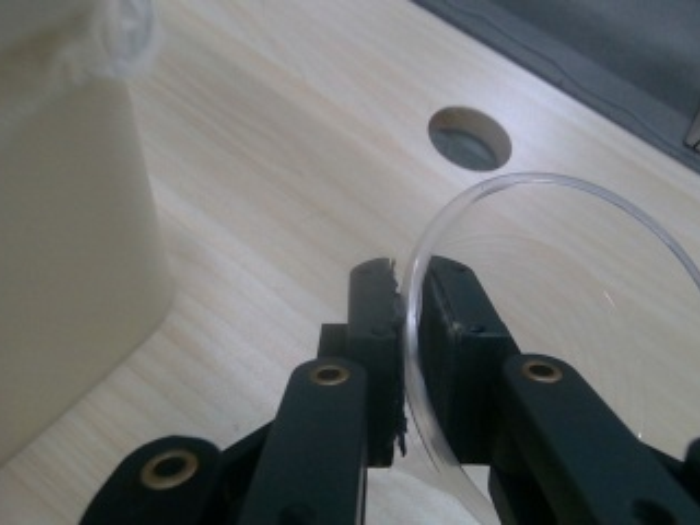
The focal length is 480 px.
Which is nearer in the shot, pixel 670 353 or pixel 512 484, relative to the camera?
pixel 512 484

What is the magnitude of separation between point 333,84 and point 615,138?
175mm

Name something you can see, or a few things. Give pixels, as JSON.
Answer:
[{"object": "clear plastic lid", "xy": [600, 318]}]

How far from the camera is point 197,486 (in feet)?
0.177

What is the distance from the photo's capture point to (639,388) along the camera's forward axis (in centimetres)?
20.1

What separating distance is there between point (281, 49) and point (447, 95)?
10.0 cm

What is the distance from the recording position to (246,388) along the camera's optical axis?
18.0 cm

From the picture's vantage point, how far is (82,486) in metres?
0.157

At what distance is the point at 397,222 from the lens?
0.747ft

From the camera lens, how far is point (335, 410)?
6.3cm

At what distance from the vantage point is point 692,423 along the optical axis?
198mm

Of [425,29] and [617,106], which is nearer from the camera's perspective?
[425,29]

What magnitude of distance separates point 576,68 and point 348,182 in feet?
4.766

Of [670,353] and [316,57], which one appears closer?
[670,353]

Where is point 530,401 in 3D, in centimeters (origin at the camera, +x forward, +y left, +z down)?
(6.3, -2.4, 1.9)

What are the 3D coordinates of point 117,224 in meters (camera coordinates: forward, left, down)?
(0.126, 0.061, -0.010)

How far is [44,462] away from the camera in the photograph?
6.24 inches

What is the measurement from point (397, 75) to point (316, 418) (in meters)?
0.257
